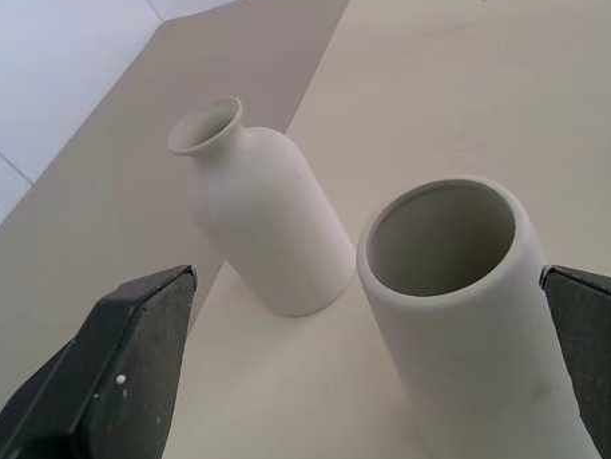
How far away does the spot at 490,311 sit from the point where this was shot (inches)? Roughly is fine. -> Around 6 in.
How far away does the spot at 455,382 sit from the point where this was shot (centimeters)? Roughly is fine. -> Around 17 cm.
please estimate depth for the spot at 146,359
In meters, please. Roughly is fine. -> Around 0.08 m.
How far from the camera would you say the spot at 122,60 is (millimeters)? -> Around 850 mm.
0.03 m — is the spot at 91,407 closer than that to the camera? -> No.
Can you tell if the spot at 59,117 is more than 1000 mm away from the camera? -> No.
